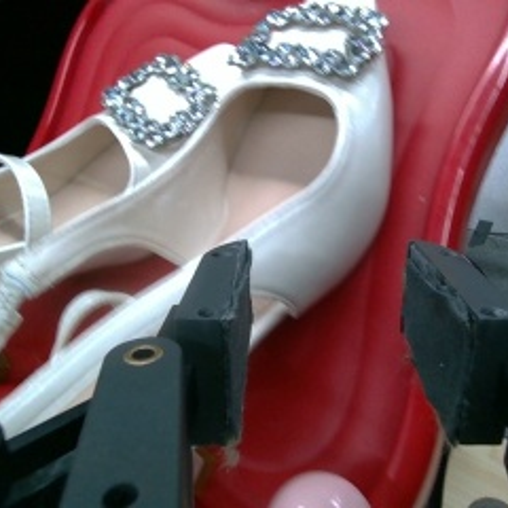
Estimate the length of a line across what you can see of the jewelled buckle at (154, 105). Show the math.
Physical span ~ 4.1 cm
Edge pixels: (127, 133), (191, 68)
Apparent span = sqrt((191 - 127)**2 + (133 - 68)**2) = 91 px
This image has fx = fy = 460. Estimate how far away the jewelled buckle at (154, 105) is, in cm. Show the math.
Distance = focal length * physical span / apparent span = 460 * 4.1 / 91 = 20.7 cm
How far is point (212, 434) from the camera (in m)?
0.077
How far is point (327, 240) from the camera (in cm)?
16.8
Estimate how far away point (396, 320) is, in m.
0.167
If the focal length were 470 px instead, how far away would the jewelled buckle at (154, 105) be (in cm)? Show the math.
Distance = focal length * physical span / apparent span = 470 * 4.1 / 91 = 21.2 cm
